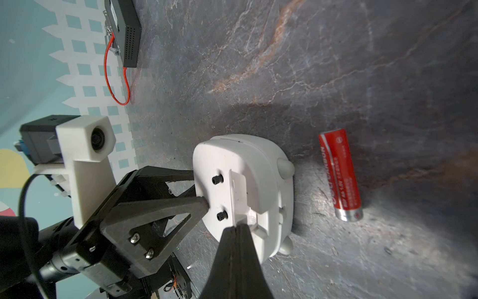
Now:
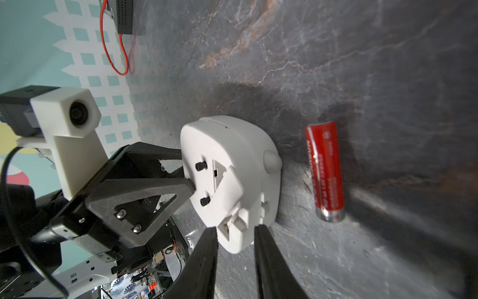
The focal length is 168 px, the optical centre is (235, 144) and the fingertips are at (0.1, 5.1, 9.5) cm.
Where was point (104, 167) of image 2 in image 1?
[114, 193]
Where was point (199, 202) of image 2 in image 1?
[215, 217]
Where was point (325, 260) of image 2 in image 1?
[347, 265]
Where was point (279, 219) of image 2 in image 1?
[296, 230]
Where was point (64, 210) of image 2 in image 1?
[76, 238]
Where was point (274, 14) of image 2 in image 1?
[281, 45]
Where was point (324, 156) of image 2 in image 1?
[338, 159]
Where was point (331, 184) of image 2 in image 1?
[348, 184]
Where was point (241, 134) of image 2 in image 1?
[255, 145]
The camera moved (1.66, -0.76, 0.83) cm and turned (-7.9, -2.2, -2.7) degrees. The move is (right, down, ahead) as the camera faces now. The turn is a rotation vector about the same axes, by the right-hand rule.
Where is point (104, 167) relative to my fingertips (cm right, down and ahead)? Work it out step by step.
Match in image 1: (114, 193)
Lens distortion: small
Corrected for the turn = (114, 193) rotated by (7.9, 2.2, 2.7) degrees = (125, 163)
Parallax in x = 125 - 104 = 21 px
Pixels from centre = 125 - 235 = -110 px
Depth = (focal length * move right - pixels from centre * move ahead) / parallax = (168 * 1.66 - (-110) * 0.83) / 21 = (278.88 - (-91.3)) / 21 = 370.18 / 21 = 17.6 cm
Right of the camera = (x - centre x) * depth / focal length = (104 - 235) * 17.6 / 168 = -13.7 cm
Down from the camera = (y - centre y) * depth / focal length = (167 - 144) * 17.6 / 168 = 2.4 cm
Offset = (right, down, depth) - fingertips = (-13.7, 2.4, 17.6) - (0.1, 5.1, 9.5) = (-13.8, -2.7, 8.1) cm
Would closing now pinch that exact spot? no
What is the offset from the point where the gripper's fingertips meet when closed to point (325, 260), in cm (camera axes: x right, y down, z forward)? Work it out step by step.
Match in image 1: (347, 265)
Lens distortion: small
Corrected for the turn = (347, 265) rotated by (7.9, 2.2, 2.7) degrees = (341, 240)
Parallax in y = 240 - 260 = -20 px
Pixels from centre = 240 - 144 = 96 px
Depth = (focal length * move down - pixels from centre * move ahead) / parallax = (168 * (-0.76) - 96 * 0.83) / (-20) = (-127.68 - 79.68) / (-20) = -207.36 / (-20) = 10.4 cm
Right of the camera ~ 5.6 cm
Down from the camera ~ 6.7 cm
Offset = (right, down, depth) - fingertips = (5.6, 6.7, 10.4) - (0.1, 5.1, 9.5) = (5.5, 1.6, 0.9) cm
Would closing now pinch that exact spot? no
